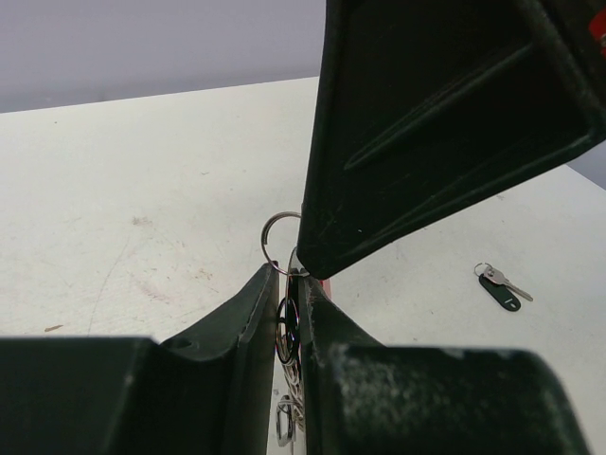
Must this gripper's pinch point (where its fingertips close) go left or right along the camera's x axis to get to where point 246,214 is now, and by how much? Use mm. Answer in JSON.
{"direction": "left", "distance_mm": 55}

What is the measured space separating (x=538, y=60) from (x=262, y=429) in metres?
0.100

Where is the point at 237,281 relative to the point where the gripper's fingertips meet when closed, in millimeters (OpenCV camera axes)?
(-55, 29, 202)

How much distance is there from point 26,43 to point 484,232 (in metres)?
0.608

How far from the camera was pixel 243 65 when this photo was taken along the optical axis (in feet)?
2.026

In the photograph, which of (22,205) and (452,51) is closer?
(452,51)

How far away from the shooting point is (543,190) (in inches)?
20.70

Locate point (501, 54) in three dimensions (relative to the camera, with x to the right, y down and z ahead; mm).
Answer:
(42, -37, 77)

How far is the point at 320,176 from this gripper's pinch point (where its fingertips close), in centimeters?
5.7

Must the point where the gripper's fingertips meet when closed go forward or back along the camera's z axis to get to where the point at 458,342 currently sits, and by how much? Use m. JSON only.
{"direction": "forward", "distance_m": 0.186}

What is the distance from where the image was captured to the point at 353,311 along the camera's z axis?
1.130 ft

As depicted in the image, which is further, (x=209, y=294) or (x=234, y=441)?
(x=209, y=294)

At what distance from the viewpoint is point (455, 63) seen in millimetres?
83

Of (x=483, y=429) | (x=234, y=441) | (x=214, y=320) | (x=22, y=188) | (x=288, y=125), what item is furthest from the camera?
(x=288, y=125)

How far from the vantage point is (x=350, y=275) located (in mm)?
374

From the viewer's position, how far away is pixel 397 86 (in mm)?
89

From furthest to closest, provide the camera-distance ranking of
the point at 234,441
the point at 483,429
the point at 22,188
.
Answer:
the point at 22,188, the point at 234,441, the point at 483,429

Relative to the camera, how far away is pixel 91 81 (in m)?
0.522

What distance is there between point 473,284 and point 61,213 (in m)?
0.432

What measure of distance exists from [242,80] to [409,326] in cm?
49.6

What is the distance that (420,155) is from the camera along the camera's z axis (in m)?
0.094

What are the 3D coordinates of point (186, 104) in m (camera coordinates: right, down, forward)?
(-0.172, -0.190, 0.554)

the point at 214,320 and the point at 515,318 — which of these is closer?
the point at 214,320

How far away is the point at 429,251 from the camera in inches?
16.17

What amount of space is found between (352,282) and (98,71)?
1.506 ft

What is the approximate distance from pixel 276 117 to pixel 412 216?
0.500m

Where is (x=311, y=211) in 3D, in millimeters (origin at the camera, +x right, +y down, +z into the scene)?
(3, -6, 108)
